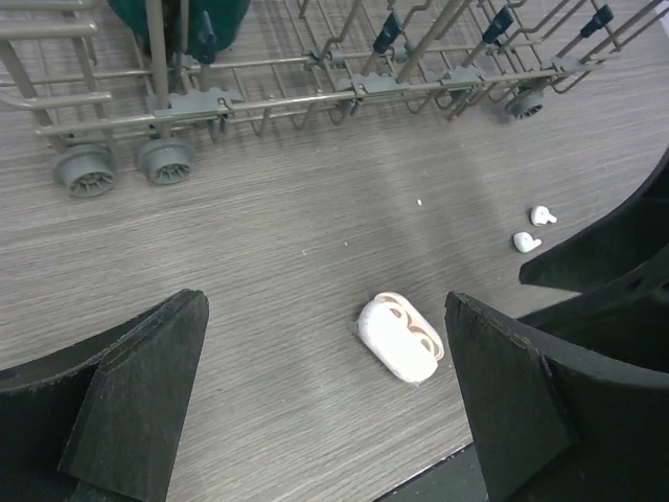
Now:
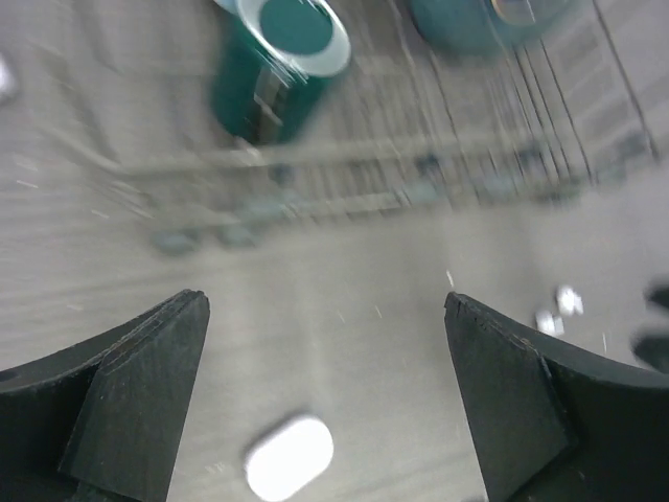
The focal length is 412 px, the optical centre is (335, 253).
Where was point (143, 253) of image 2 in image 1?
[43, 197]
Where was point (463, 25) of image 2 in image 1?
out of view
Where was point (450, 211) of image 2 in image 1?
[408, 131]
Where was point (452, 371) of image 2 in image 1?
[431, 302]
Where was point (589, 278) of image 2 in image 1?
[559, 194]
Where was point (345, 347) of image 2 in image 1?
[309, 287]
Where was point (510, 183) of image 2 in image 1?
[473, 78]
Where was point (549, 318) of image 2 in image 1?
[525, 236]
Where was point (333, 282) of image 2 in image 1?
[287, 215]
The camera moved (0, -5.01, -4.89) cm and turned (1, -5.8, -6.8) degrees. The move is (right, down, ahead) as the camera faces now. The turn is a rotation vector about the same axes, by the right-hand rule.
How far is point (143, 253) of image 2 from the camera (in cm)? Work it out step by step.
In image 1: (43, 197)
Lens distortion: small
Without the rotation = (43, 197) rotated by (-1, 5.8, 6.8) degrees = (110, 178)
Disparity in y = 178 - 253 = -75 px
Pixels from centre = 178 - 253 = -75 px
Depth = (focal length × move down - pixels from centre × move ahead) / disparity = (412 × (-5.01) - (-75) × (-4.89)) / (-75) = (-2064.12 - 366.75) / (-75) = -2430.87 / (-75) = 32.4 cm
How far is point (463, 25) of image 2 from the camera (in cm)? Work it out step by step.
In image 1: out of view, so can't triangulate
Depth ≈ 35.6 cm
